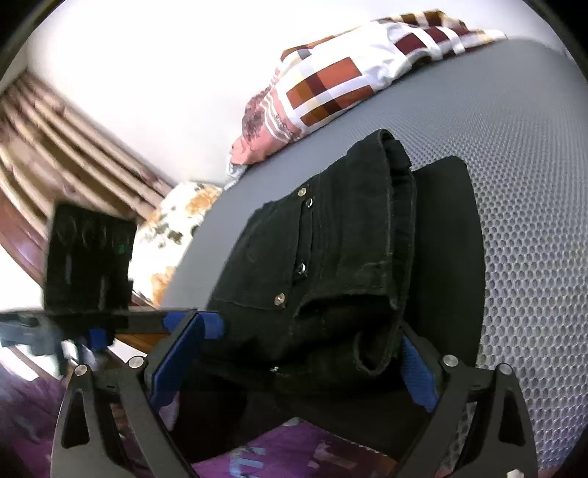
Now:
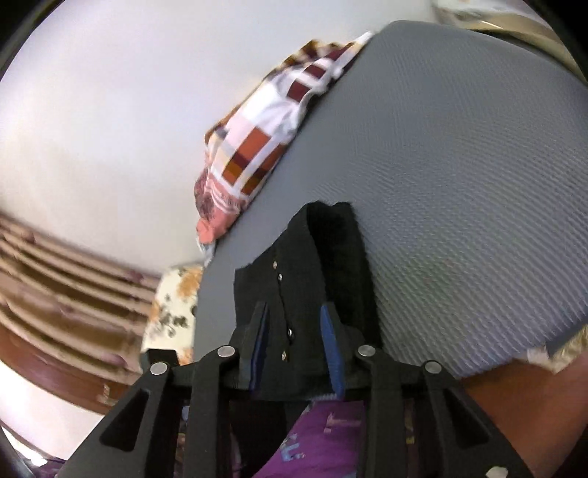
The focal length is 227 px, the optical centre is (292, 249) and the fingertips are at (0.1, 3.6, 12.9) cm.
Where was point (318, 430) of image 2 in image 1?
[300, 459]
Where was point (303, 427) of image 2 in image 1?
[278, 445]
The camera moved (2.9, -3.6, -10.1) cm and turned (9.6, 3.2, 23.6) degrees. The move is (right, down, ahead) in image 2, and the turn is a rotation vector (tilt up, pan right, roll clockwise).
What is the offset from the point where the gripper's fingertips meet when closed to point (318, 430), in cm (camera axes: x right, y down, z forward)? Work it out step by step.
Same point in image 1: (300, 459)
Lens distortion: too large to triangulate
Estimated depth ≈ 19.2 cm
Right of the camera ≈ 2.9 cm
Down from the camera ≈ 20.2 cm
From the fingertips = (right, down, depth) - fingertips = (2.9, 20.2, 19.2) - (0.1, 3.6, 12.9) = (2.8, 16.6, 6.3) cm
Between the fingers? no
